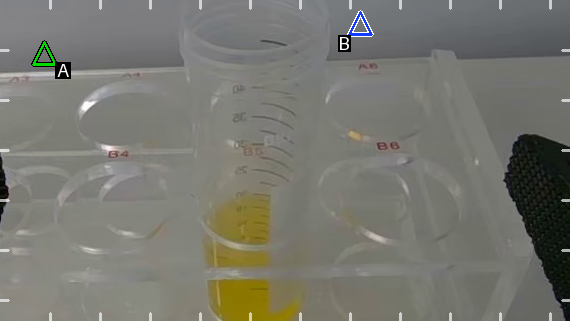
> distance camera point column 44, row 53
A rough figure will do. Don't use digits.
thirteen inches
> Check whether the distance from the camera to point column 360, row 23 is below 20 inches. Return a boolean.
true
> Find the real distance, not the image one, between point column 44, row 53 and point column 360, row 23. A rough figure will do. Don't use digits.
six inches
